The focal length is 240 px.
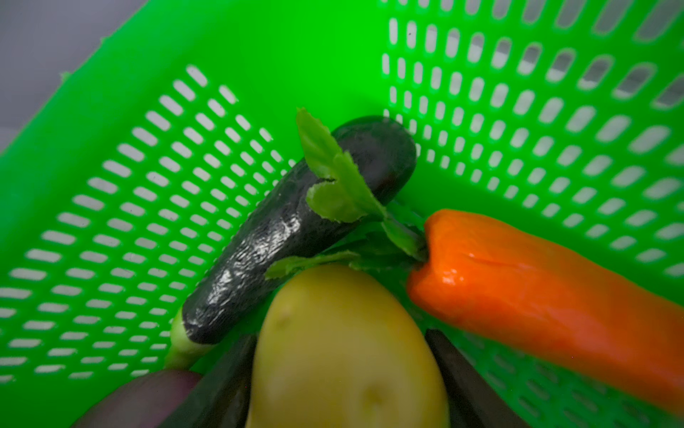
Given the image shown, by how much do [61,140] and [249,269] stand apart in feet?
0.243

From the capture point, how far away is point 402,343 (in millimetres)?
66

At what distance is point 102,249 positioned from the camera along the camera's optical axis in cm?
9.4

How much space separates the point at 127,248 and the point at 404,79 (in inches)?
5.18

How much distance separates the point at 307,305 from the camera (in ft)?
0.240

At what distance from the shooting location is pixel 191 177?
0.105 m

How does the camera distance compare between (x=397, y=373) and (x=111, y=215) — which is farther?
(x=111, y=215)

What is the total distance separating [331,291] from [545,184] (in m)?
0.087

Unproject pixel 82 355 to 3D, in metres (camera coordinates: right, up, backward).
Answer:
(-0.109, -0.060, -0.103)

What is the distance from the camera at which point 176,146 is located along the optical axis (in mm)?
97

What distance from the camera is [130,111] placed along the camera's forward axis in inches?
3.32

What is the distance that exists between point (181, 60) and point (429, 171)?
0.371 feet

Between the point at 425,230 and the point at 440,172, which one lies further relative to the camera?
the point at 440,172

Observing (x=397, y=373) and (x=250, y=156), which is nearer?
(x=397, y=373)

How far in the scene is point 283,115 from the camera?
11.7 centimetres

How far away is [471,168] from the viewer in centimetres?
10.5

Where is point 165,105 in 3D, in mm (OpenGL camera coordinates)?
(-64, 35, -90)

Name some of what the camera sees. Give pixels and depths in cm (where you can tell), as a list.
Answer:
- yellow potato [348,377]: 5.9 cm
- eggplant [296,229]: 10.0 cm
- carrot [536,281]
